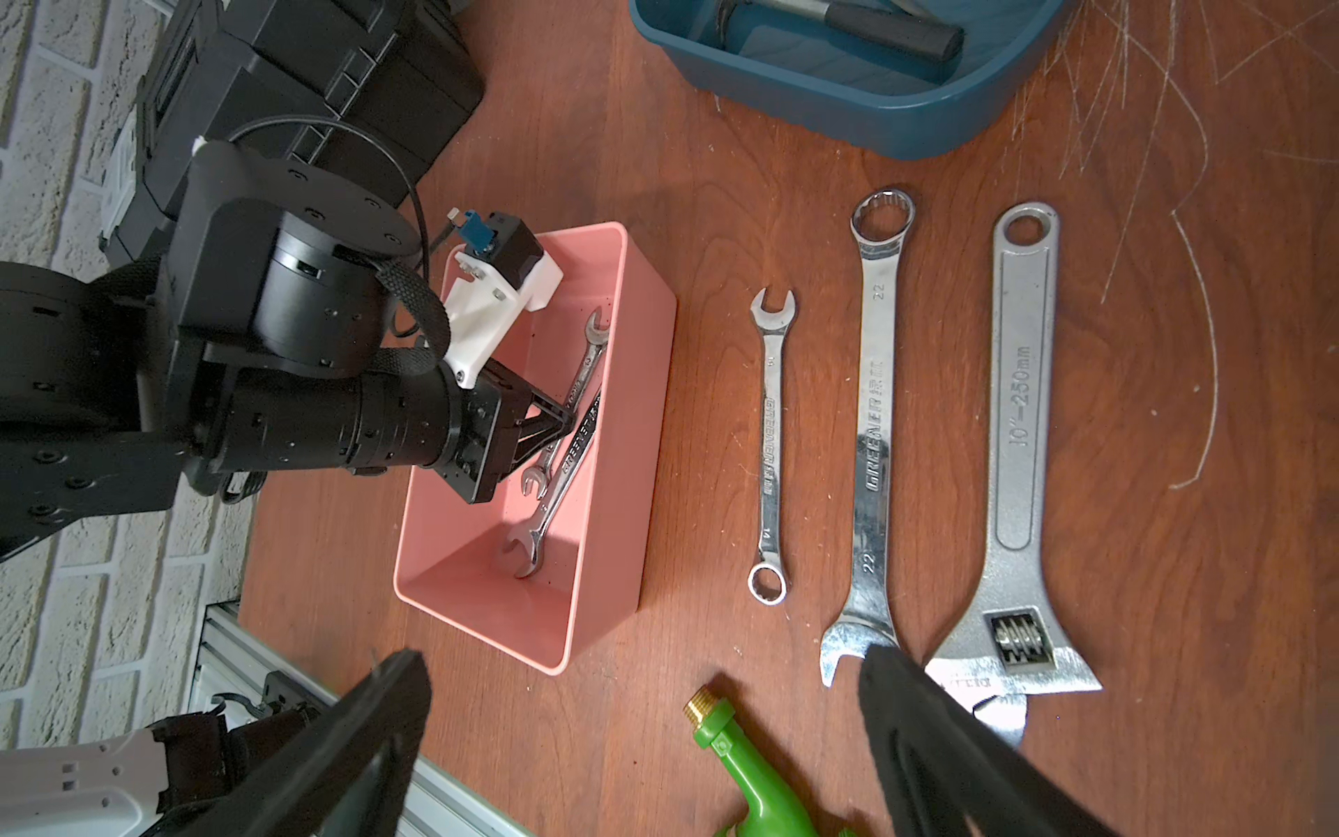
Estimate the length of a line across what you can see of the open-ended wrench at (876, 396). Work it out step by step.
True size: about 24.1 cm
Endpoints: (858, 656), (891, 188)
Apparent size = sqrt((891 - 858)^2 + (656 - 188)^2) = 469 px
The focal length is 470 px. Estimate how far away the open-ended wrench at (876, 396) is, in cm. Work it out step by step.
Distance from the camera = focal length * true size / apparent size = 470 * 24.1 / 469 = 24.2 cm
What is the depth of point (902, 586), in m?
0.244
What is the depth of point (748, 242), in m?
0.313
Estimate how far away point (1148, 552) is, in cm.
20.1
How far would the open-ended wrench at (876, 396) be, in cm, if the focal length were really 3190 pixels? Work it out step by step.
Distance from the camera = focal length * true size / apparent size = 3190 * 24.1 / 469 = 163.9 cm
